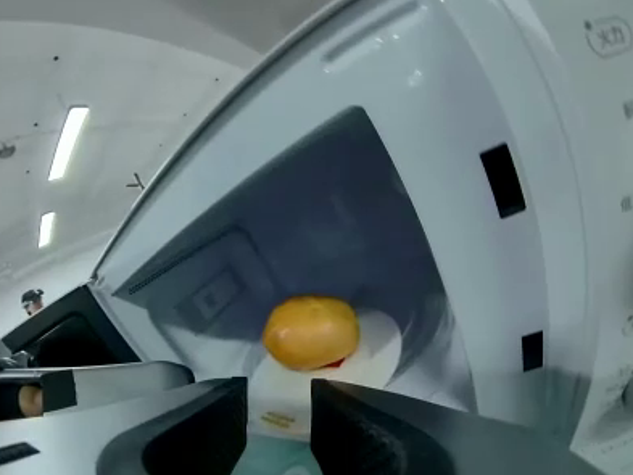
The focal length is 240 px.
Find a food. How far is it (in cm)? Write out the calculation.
Location: (308, 334)
Edge pixels: (264, 333), (358, 333)
Size in the image = 358 - 264 = 94 px
Physical size: about 7.8 cm
Distance from the camera = focal length * physical size / size in the image = 240 * 7.8 / 94 = 19.9 cm
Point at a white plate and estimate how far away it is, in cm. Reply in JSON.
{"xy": [366, 367], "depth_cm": 18.1}
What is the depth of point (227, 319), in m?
0.364
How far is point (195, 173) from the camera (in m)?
0.107
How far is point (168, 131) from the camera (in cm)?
370.8
